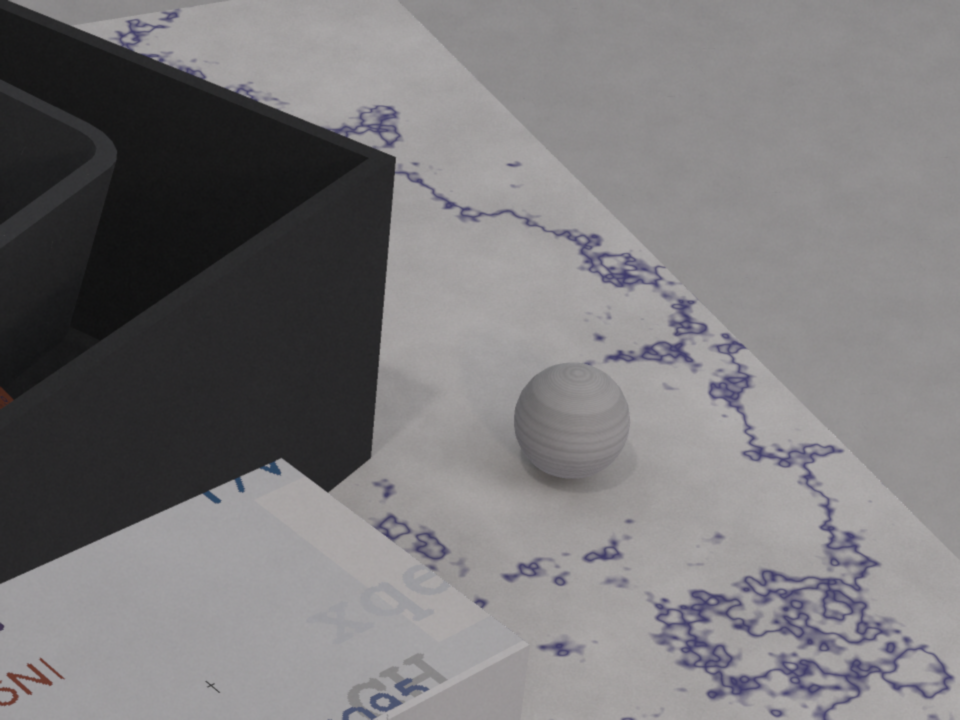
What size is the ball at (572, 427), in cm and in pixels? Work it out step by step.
Real size ≈ 3.9 cm
Endpoints: (572, 362), (572, 478)
Size in pixels = 478 - 362 = 116 px
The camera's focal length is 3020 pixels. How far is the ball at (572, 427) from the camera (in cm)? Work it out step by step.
Distance = focal length * real size / size in pixels = 3020 * 3.9 / 116 = 101.5 cm
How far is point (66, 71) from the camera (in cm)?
103.0
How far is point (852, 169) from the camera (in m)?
2.844
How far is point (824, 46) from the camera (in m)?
3.046
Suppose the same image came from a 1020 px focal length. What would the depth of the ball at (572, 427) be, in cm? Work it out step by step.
Distance = focal length * real size / size in pixels = 1020 * 3.9 / 116 = 34.3 cm
